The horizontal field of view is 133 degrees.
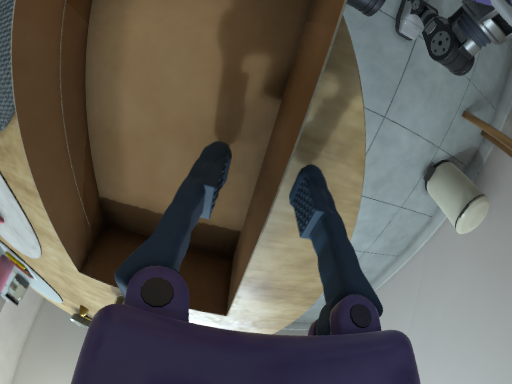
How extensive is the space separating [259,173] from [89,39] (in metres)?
0.168

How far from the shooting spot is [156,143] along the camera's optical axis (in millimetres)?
151

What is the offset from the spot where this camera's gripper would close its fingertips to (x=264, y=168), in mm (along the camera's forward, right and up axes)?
(6, 2, 4)

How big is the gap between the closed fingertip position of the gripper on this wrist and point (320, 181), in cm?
3.6

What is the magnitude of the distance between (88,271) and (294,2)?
0.884 ft

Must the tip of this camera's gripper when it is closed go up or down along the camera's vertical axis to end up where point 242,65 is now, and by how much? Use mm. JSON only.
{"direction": "up", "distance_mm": 66}

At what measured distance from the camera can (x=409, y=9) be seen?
480mm

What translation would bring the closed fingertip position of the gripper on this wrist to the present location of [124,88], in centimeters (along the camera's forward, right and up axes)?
(-1.1, -9.7, 6.2)

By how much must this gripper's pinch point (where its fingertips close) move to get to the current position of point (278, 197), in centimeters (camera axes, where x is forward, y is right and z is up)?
(4.3, 1.5, -1.5)

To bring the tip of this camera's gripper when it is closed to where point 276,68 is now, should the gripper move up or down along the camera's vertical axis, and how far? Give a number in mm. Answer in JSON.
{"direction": "up", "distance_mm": 64}

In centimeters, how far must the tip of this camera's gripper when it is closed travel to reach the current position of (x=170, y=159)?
7.5

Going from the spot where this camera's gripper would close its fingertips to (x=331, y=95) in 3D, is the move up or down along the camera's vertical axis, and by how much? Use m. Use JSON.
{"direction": "up", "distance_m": 0.052}

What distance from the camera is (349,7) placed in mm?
575

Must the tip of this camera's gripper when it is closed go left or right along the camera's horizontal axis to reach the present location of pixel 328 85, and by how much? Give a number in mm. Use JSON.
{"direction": "right", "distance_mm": 42}

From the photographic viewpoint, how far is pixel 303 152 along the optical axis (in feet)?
0.505

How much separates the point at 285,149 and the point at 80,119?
16.0cm

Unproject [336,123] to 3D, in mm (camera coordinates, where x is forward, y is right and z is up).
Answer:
(139, 55, 47)

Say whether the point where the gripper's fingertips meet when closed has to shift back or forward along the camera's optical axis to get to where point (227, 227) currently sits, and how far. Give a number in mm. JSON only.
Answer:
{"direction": "forward", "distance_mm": 65}

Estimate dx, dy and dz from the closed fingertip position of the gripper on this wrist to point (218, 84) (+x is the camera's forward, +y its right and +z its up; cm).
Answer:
(-0.9, -2.7, 5.7)

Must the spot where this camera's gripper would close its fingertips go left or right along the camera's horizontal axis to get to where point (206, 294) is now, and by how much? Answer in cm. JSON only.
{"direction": "left", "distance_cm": 4.9}
